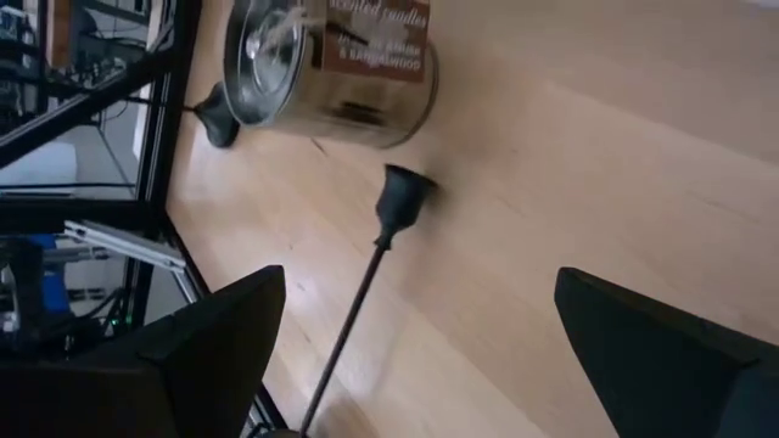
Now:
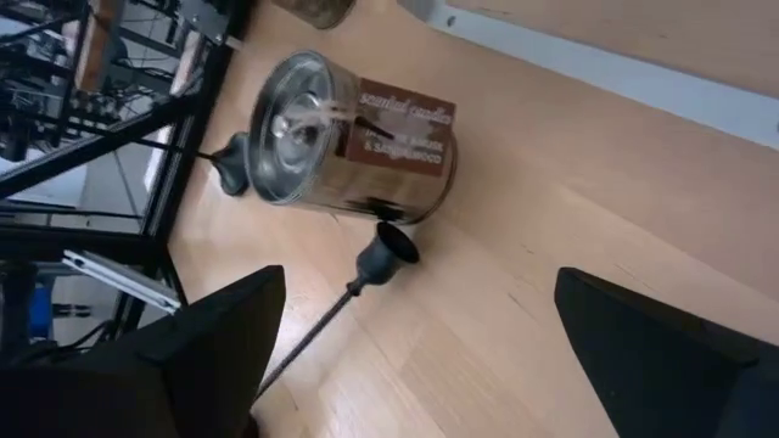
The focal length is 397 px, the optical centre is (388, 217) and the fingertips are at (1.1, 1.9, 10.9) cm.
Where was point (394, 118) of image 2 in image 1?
[367, 22]
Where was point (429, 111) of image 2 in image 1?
[402, 13]
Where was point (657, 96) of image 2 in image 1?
out of view
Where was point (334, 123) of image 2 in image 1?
[305, 30]
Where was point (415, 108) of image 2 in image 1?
[388, 11]
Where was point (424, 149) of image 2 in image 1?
[401, 54]
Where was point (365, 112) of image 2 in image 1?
[336, 15]
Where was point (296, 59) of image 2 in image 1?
out of view
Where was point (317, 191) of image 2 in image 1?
[296, 109]
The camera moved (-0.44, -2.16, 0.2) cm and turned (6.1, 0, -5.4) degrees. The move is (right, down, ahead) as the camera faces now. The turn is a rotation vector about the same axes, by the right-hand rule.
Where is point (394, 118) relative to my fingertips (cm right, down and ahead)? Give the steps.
In image 1: (367, 22)
Lens distortion: small
Corrected for the turn = (367, 22) rotated by (-6.1, 0, 5.4) degrees = (384, 71)
Disparity in y = 71 - 118 = -47 px
Pixels from centre = 71 - 217 = -146 px
Depth = (focal length * move down - pixels from centre * move ahead) / disparity = (397 * (-2.16) - (-146) * 0.2) / (-47) = (-857.52 - (-29.2)) / (-47) = -828.32 / (-47) = 17.6 cm
Right of the camera = (x - centre x) * depth / focal length = (394 - 388) * 17.6 / 397 = 0.3 cm
Down from the camera = (y - centre y) * depth / focal length = (118 - 217) * 17.6 / 397 = -4.4 cm
Offset = (right, down, depth) - fingertips = (0.3, -4.4, 17.6) - (1.1, 1.9, 10.9) = (-0.8, -6.3, 6.7) cm
Would the fingertips close on that exact spot? no
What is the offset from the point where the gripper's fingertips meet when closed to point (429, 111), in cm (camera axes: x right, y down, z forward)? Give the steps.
In image 1: (402, 13)
Lens distortion: small
Corrected for the turn = (402, 13) rotated by (-6.1, 0, 5.4) degrees = (418, 66)
Disparity in y = 66 - 111 = -45 px
Pixels from centre = 66 - 217 = -151 px
Depth = (focal length * move down - pixels from centre * move ahead) / disparity = (397 * (-2.16) - (-151) * 0.2) / (-45) = (-857.52 - (-30.2)) / (-45) = -827.32 / (-45) = 18.4 cm
Right of the camera = (x - centre x) * depth / focal length = (429 - 388) * 18.4 / 397 = 1.9 cm
Down from the camera = (y - centre y) * depth / focal length = (111 - 217) * 18.4 / 397 = -4.9 cm
Offset = (right, down, depth) - fingertips = (1.9, -4.9, 18.4) - (1.1, 1.9, 10.9) = (0.8, -6.8, 7.5) cm
Would the fingertips close on that exact spot? no
